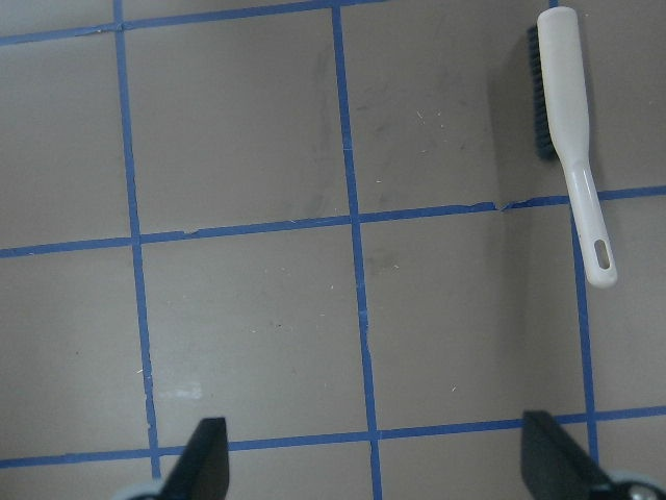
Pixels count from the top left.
Seen from the camera, the point at (37, 395) lies at a depth of 21.3 in.
Measured from the camera, the point at (492, 251) is 20.6 in away.
Measured in 3D, the distance from the point at (81, 438) to the point at (37, 395) is 2.7 in.
From where the picture was taken, the point at (270, 210) is about 20.9 in away.
